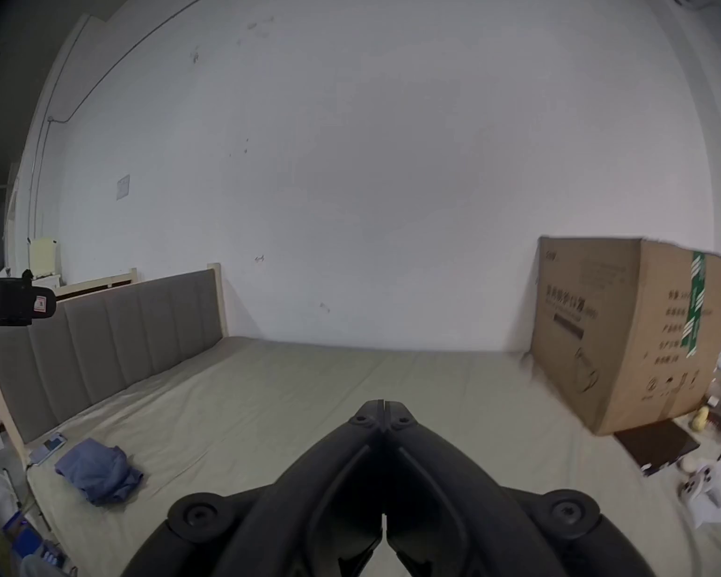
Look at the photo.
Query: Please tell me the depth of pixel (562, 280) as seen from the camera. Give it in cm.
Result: 73.8 centimetres
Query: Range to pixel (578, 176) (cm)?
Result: 81.8 centimetres
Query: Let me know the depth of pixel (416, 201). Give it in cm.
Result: 102.2 centimetres
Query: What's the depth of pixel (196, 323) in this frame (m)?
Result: 1.095 metres
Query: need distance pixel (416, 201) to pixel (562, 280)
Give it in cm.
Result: 63.3 centimetres
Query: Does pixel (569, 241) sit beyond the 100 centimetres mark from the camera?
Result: no
